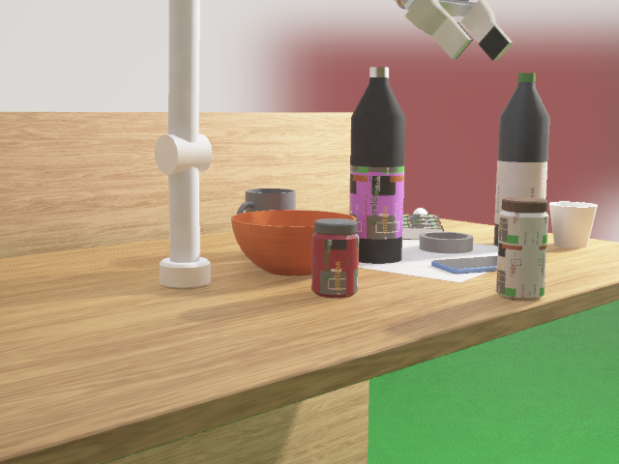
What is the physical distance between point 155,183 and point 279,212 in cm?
36.5

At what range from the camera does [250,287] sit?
113.6 centimetres

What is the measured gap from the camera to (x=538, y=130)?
1.434 m

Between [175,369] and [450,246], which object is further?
[450,246]

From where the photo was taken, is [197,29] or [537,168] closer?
[197,29]

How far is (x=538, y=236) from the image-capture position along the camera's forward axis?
3.464 ft

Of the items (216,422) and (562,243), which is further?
(562,243)

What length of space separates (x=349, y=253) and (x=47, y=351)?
40.7 cm

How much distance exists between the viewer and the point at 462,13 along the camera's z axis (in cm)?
82.6

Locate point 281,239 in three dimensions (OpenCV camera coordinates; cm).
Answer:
(-3.9, 1.0, 115.8)

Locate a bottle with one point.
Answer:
(378, 171)

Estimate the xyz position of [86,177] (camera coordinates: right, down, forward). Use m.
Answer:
(-0.405, -0.099, 1.489)

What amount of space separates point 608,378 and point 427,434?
1000 millimetres

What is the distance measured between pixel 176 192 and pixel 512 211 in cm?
44.6

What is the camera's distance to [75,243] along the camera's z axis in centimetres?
149.1

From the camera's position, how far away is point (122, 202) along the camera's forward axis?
154.6cm

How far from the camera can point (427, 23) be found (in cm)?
75.7

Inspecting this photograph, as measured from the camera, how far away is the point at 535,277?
1.064 m
